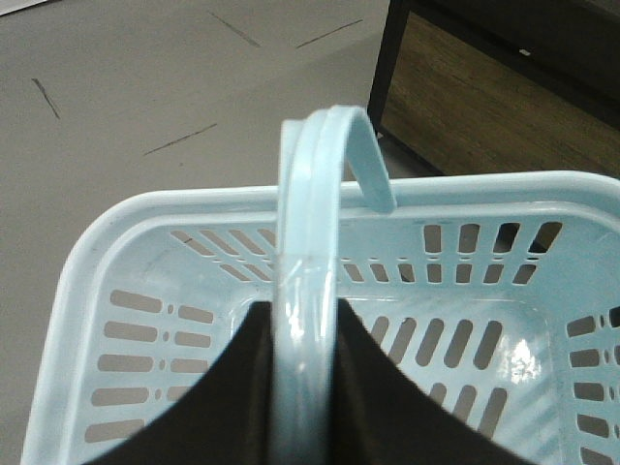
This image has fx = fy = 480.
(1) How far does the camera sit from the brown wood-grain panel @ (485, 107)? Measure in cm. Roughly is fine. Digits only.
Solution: 124
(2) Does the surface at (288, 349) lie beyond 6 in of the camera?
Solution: No
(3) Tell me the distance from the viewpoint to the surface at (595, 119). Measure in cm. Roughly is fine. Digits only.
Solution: 105
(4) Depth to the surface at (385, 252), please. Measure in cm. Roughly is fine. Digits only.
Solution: 28
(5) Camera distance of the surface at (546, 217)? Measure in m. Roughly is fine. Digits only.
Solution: 0.21
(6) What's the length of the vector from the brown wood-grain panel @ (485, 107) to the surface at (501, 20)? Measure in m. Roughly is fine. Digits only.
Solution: 0.25
